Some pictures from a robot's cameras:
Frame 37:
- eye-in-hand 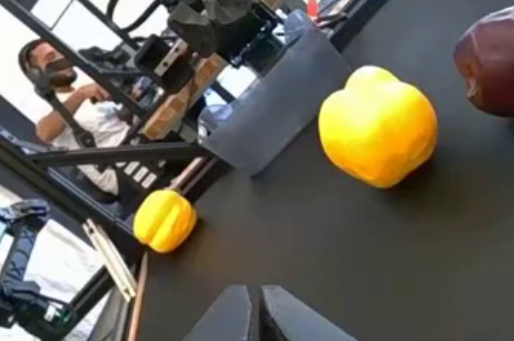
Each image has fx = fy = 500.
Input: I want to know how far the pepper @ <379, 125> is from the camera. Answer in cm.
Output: ~33.8 centimeters
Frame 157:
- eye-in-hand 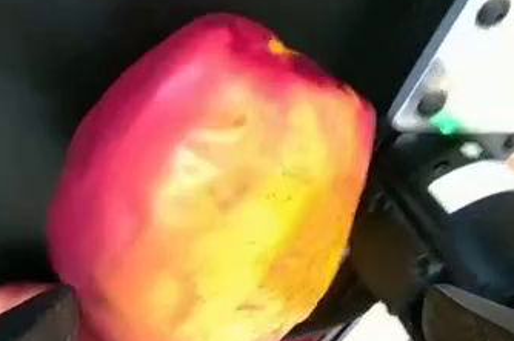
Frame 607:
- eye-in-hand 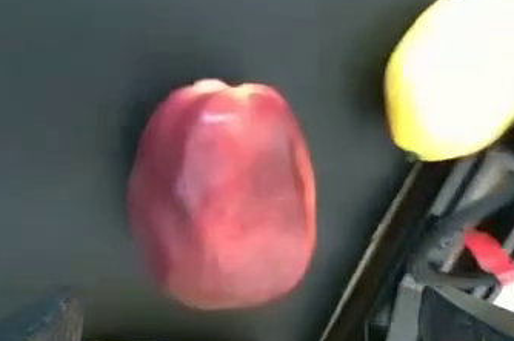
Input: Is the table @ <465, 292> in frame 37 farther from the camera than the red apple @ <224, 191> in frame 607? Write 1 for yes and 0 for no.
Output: 1
